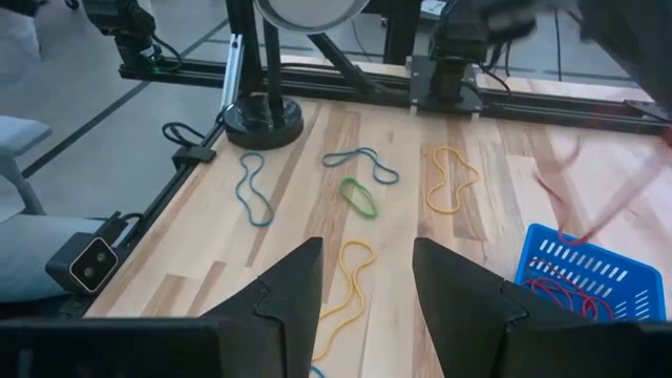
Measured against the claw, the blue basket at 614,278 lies right.
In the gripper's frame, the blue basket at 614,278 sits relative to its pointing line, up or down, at 141mm down.
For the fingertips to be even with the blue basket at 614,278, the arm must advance 185mm.
